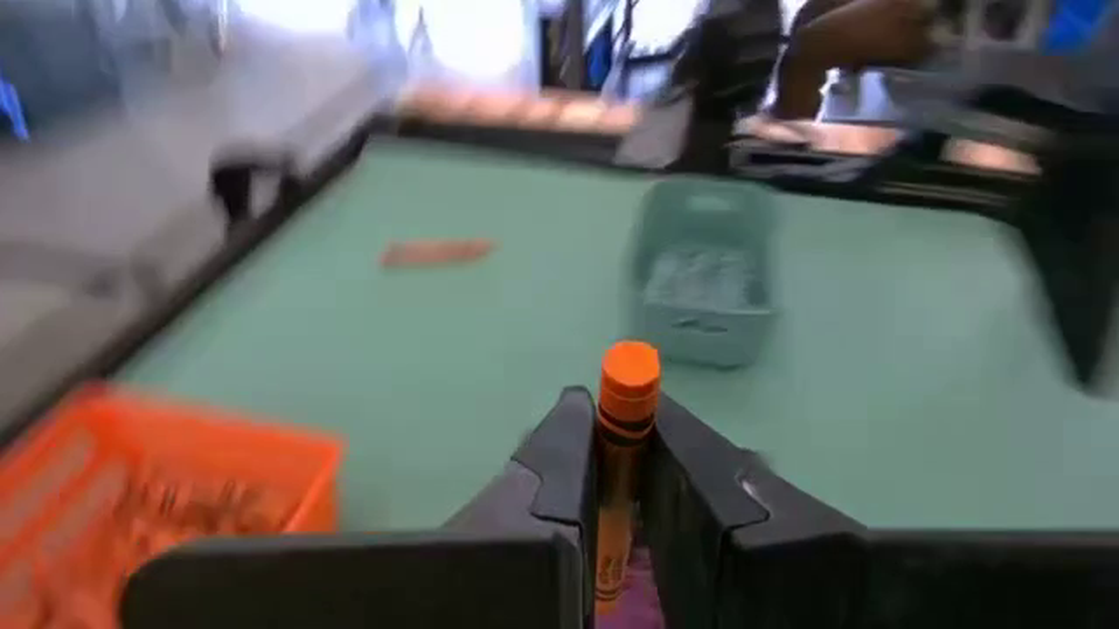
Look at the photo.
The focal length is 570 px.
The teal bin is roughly 11.3 centimetres across.
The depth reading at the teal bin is 46.4 centimetres.
